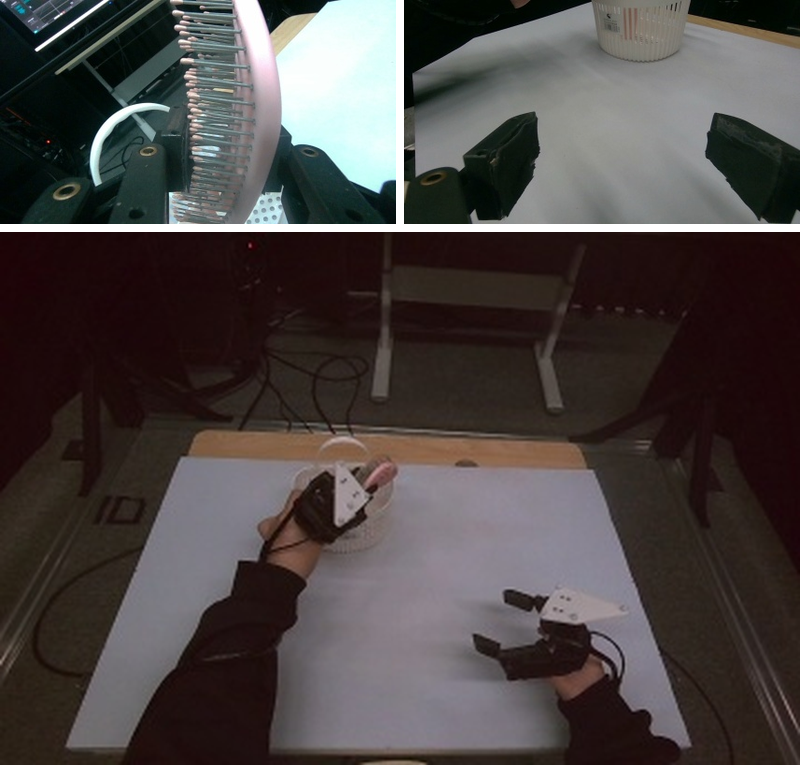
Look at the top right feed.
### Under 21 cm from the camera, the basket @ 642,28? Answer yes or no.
No

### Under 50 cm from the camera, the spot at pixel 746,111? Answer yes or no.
Yes

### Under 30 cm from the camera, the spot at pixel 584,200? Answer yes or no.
Yes

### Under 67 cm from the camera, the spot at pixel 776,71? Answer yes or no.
Yes

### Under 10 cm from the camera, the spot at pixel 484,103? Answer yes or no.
No

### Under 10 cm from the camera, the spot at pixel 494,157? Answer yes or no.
Yes

